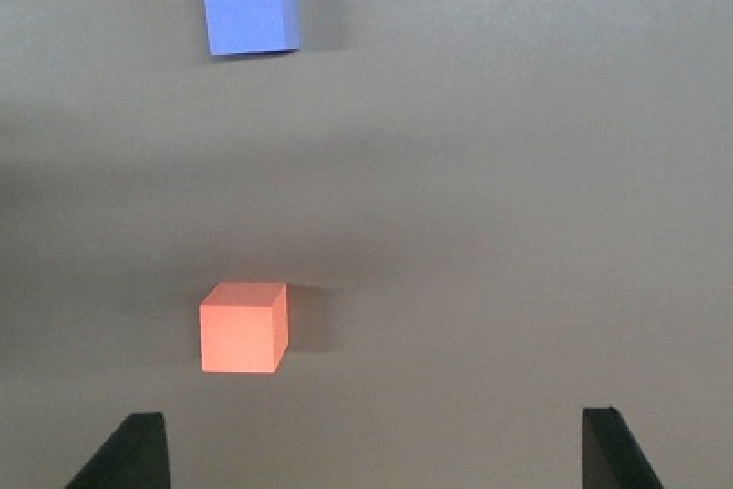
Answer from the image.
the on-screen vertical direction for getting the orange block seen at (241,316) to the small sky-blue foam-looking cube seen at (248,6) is up
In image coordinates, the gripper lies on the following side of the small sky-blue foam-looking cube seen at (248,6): right.
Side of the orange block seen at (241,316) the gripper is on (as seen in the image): right
